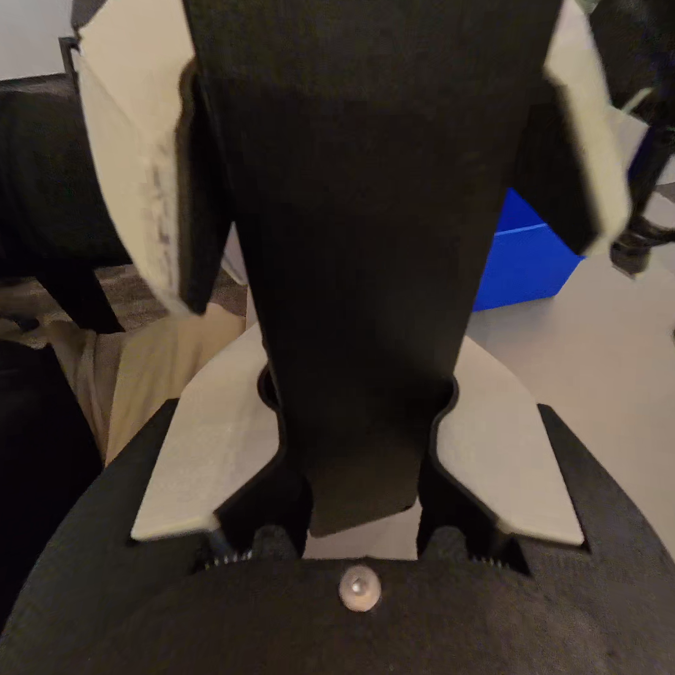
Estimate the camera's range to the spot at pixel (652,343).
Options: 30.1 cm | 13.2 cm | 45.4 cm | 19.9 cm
30.1 cm
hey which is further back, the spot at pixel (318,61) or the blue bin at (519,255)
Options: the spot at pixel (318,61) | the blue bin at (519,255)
the blue bin at (519,255)
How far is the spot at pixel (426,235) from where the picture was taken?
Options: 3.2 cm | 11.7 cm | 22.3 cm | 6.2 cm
6.2 cm
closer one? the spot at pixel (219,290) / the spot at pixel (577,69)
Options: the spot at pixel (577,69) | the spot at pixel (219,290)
the spot at pixel (577,69)
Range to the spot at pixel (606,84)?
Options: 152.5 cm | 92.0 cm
92.0 cm
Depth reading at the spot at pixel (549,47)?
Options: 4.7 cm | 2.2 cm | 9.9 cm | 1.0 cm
4.7 cm
